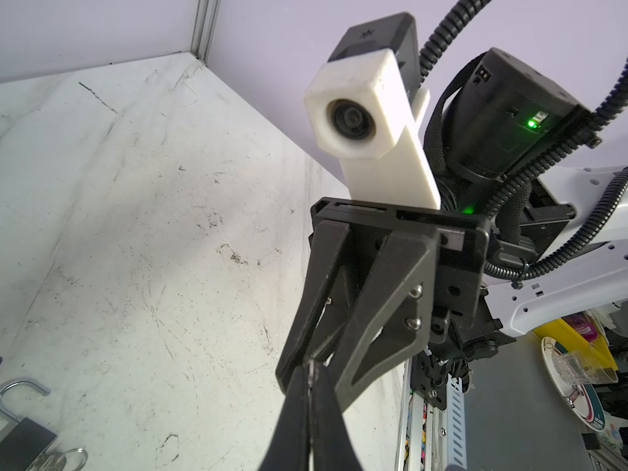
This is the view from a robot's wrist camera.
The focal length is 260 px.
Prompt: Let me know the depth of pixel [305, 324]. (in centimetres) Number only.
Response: 12.0

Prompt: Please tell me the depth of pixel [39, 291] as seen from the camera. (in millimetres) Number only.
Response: 262

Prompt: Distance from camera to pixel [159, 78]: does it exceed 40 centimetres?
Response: Yes.

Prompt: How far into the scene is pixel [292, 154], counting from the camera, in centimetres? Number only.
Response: 61.2

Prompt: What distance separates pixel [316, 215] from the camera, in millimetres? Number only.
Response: 166

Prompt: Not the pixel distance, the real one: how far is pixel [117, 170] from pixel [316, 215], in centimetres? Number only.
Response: 35.3

